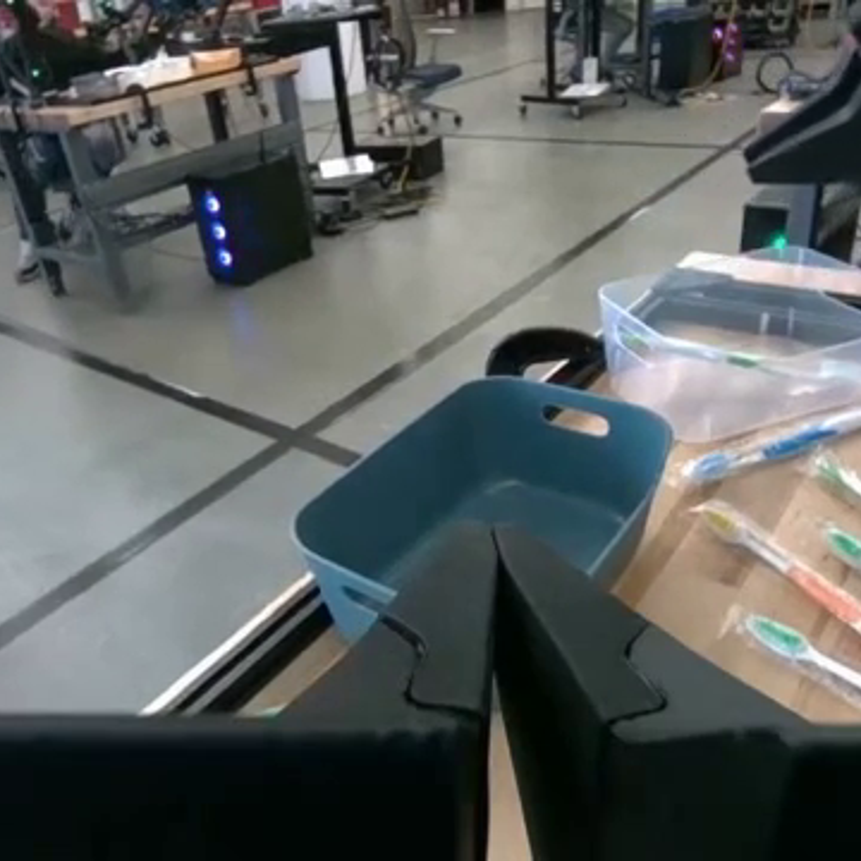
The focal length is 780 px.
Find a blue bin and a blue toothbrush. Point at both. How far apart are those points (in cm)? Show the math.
Blue bin: pixel (489, 465), depth ≈ 53.5 cm
Blue toothbrush: pixel (843, 422), depth ≈ 55.4 cm
Difference across the image ≈ 25.8 cm
Depth difference = 55.4 − 53.5 = 1.9 cm
Total distance = √(difference across the image² + depth difference²) = √(25.8² + 1.9²) = 25.9 cm
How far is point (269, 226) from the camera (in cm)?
361.3
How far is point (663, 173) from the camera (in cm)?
438.7
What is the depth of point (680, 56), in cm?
550.9
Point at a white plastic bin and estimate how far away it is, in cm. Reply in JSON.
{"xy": [706, 369], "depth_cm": 55.9}
